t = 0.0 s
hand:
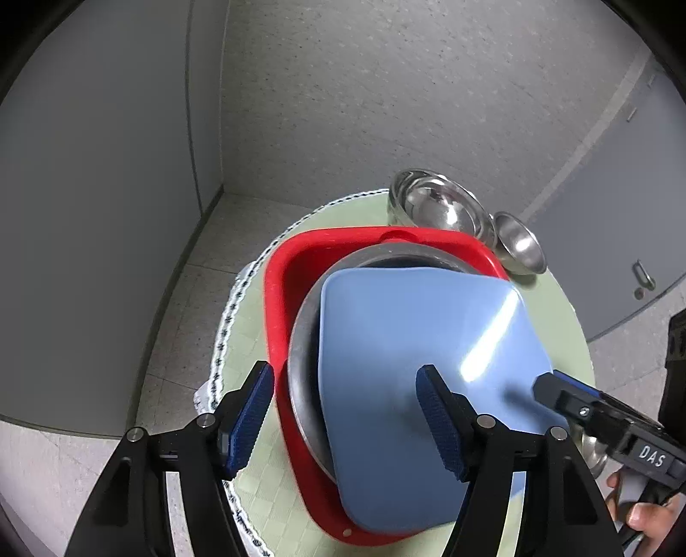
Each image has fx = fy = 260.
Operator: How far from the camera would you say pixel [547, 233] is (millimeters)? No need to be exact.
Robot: Roughly 1137mm from the viewpoint.
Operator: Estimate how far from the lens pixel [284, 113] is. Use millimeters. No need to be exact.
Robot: Roughly 1133mm from the viewpoint.
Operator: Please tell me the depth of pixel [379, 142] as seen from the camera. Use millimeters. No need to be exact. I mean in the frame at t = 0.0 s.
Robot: Roughly 1258mm.
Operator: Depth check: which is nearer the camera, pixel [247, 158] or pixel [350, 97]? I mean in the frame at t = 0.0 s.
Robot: Pixel [350, 97] is closer.
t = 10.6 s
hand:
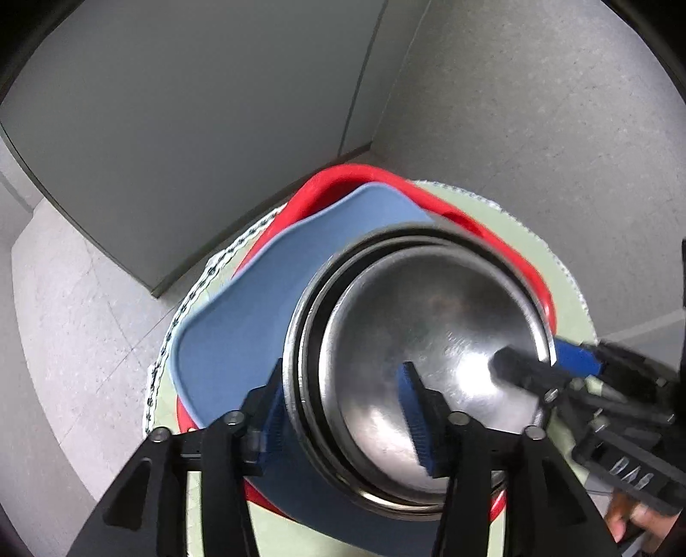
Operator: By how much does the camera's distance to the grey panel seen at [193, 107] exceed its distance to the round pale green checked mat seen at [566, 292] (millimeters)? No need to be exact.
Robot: Just about 150mm.
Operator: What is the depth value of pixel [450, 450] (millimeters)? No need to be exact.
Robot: 67mm from the camera.
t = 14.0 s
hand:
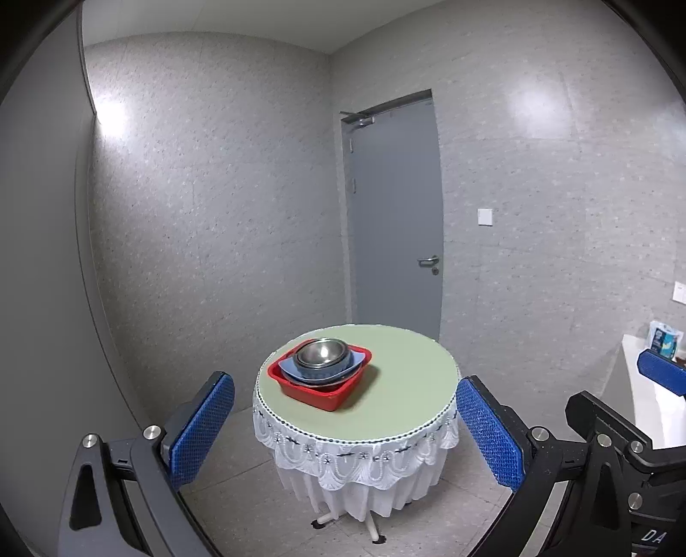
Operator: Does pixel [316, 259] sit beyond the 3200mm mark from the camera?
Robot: no
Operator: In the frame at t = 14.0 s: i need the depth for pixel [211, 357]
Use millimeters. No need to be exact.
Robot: 1631mm from the camera.
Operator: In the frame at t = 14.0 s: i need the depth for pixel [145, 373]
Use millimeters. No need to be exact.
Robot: About 1293mm from the camera.
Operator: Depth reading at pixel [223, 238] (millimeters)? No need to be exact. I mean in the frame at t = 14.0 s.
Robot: That's 1577mm.
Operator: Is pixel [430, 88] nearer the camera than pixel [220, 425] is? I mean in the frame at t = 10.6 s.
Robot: no
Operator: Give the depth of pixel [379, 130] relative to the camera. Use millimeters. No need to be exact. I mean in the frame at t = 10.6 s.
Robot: Looks like 1366mm.
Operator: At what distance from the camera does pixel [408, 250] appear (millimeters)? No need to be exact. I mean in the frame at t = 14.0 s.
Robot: Somewhere near 1844mm.
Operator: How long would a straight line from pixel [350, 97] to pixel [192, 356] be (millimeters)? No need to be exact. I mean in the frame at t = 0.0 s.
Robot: Just about 1401mm.
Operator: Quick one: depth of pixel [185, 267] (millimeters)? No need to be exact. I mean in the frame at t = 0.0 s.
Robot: It's roughly 1153mm from the lens.
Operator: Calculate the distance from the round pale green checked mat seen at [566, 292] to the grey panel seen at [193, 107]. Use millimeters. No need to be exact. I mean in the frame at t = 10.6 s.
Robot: It's about 881mm.
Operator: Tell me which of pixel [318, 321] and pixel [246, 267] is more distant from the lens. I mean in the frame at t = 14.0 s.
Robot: Probably pixel [318, 321].
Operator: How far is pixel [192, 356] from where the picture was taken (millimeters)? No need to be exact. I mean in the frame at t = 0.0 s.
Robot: It's 980mm away.
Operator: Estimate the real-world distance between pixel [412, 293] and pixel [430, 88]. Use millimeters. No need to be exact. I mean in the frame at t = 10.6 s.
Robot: My estimate is 1306mm.
